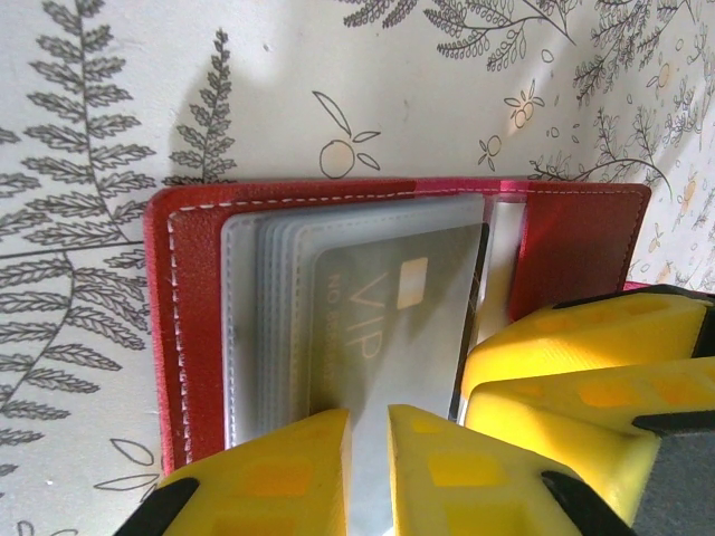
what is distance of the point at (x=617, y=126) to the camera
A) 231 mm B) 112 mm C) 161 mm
C
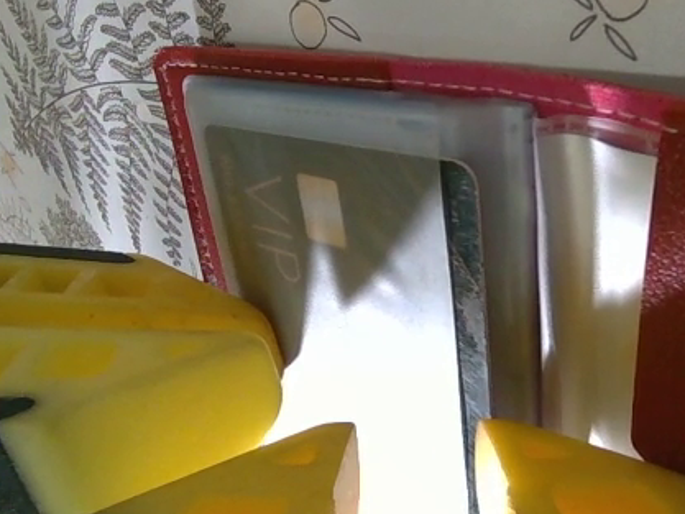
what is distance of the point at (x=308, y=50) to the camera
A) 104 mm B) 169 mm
A
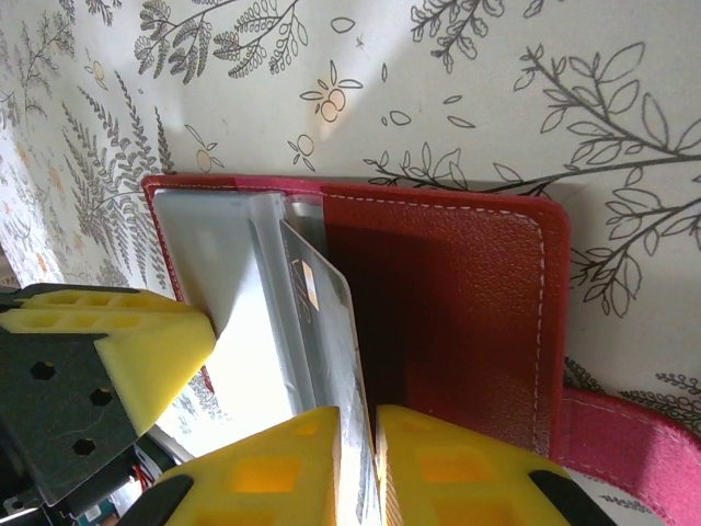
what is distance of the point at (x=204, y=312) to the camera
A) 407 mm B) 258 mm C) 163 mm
C
